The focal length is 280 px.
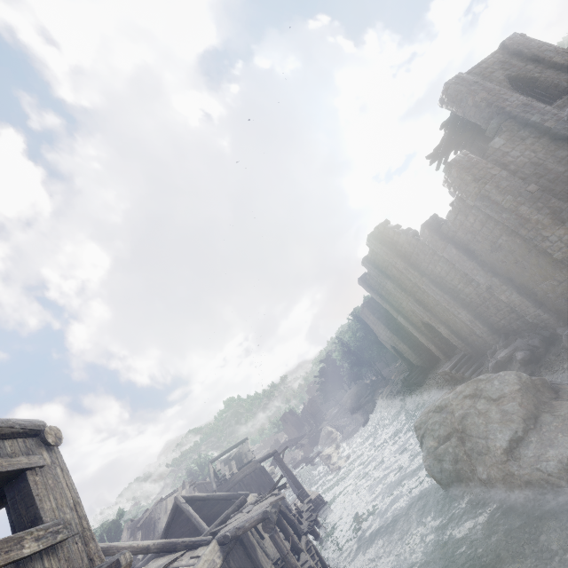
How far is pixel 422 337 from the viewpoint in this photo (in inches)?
1153

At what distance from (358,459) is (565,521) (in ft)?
87.7

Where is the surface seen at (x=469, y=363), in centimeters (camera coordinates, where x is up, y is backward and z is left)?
(-648, -2316, -1509)

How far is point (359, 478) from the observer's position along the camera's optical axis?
2641 centimetres

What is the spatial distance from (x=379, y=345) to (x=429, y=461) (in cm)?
3311

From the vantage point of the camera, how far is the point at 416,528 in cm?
1380

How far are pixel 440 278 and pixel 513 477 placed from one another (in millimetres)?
13466

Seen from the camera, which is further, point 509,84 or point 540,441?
point 509,84

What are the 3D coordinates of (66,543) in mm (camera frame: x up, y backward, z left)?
(-4060, -4441, 3407)

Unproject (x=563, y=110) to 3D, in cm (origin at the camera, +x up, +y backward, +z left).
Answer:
(875, -1433, -1408)

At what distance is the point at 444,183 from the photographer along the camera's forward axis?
578 inches

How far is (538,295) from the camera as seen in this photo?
15031 mm

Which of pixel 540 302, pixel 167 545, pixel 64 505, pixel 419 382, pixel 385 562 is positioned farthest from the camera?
pixel 419 382

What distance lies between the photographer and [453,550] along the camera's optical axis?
36.2ft

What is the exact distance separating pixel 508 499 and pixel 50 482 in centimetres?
1425

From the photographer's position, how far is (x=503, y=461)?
10617 millimetres

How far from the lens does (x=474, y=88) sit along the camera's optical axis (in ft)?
51.2

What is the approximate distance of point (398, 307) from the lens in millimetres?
30266

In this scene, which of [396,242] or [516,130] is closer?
[516,130]

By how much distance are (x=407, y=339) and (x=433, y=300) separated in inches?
512

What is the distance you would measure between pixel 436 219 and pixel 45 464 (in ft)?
67.7

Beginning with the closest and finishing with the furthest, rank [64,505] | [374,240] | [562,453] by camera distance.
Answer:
[64,505], [562,453], [374,240]

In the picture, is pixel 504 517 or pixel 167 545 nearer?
pixel 504 517
